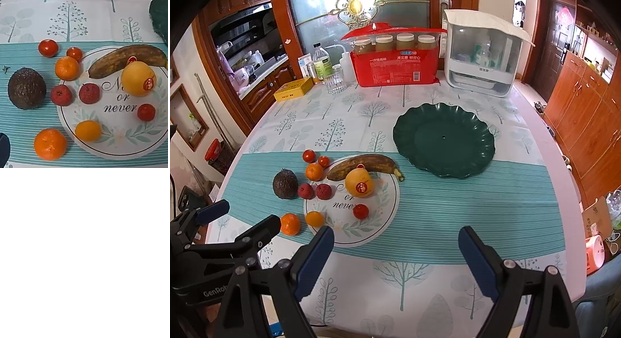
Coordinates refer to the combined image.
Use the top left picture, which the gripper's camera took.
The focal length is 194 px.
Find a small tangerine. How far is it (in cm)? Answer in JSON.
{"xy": [88, 130], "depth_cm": 26.4}
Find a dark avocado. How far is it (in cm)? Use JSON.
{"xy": [26, 88], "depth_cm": 26.4}
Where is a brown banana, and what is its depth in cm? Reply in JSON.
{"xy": [129, 60], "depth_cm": 31.9}
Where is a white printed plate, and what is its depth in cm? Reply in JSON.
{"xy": [155, 136], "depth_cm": 27.9}
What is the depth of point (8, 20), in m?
0.415
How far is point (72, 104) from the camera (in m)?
0.309
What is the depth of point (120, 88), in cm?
32.2
